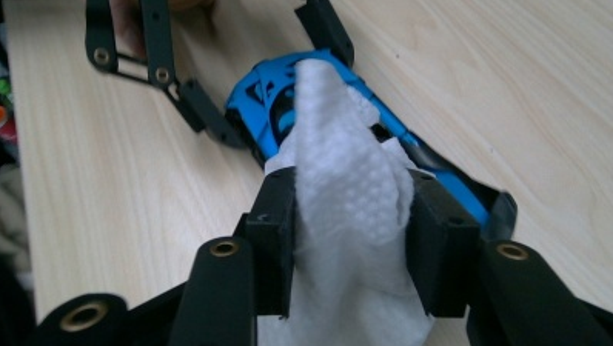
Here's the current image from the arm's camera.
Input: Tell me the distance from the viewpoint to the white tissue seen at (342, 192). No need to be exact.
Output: 9 centimetres
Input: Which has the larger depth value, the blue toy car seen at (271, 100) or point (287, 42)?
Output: point (287, 42)
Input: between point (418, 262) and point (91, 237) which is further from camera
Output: point (91, 237)
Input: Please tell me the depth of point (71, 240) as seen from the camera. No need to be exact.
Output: 17 centimetres
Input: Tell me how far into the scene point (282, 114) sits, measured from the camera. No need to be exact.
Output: 16 centimetres
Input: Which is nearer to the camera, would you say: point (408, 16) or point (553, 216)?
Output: point (553, 216)
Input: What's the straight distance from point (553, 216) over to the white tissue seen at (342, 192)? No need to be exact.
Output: 12 centimetres
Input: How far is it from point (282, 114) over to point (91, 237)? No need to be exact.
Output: 11 centimetres
